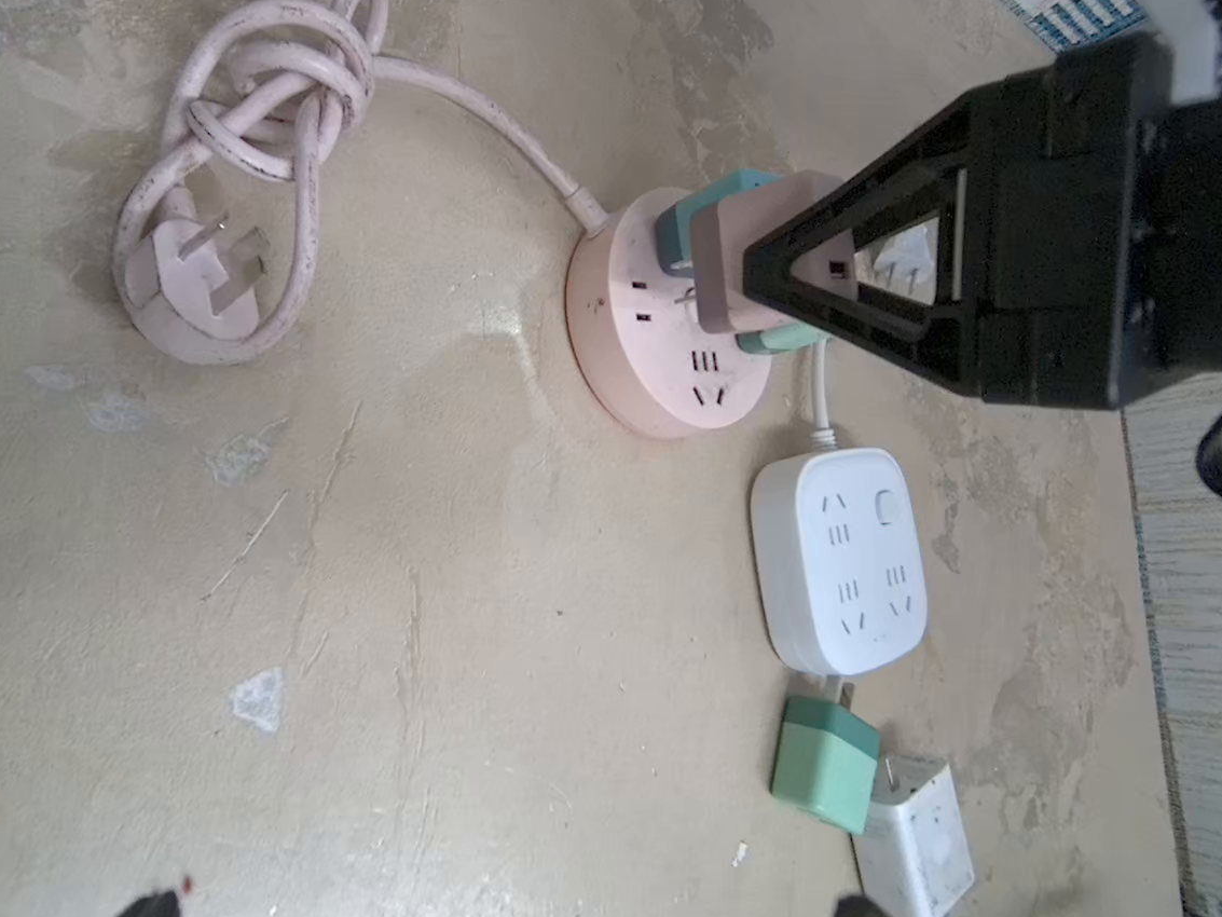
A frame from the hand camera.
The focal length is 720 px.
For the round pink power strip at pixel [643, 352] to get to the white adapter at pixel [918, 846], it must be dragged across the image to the right.
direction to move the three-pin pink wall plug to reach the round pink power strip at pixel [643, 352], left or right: right
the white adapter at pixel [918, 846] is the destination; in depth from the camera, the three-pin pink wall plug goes farther
